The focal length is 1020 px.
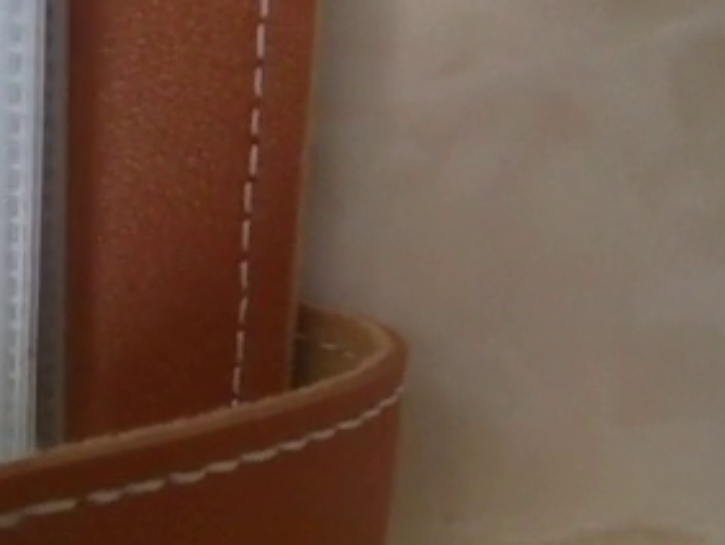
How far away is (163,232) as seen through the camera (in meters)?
0.073

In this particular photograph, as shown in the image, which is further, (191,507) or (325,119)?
(325,119)

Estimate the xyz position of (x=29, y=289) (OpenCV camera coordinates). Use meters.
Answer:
(-0.026, 0.001, 0.075)

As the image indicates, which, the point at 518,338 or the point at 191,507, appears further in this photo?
the point at 518,338

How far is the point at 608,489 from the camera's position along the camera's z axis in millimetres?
86

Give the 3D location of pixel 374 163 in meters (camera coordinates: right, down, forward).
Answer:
(0.001, -0.009, 0.084)

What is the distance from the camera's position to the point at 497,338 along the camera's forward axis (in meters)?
0.085

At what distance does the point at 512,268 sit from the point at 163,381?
0.029 m

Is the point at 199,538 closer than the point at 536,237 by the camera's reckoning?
Yes

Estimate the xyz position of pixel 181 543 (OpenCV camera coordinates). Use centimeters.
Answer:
(-1.1, 1.6, 6.0)

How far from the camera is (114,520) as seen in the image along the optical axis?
0.056m

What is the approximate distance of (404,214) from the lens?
0.084 metres

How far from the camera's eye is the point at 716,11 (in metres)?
0.077

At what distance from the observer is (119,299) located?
7.5 centimetres

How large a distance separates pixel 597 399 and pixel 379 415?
2.3 centimetres

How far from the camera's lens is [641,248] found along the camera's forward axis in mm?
82

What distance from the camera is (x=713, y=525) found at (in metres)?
0.085

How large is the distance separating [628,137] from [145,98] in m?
0.037

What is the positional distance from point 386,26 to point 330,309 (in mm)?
23

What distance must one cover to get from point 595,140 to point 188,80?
0.032m
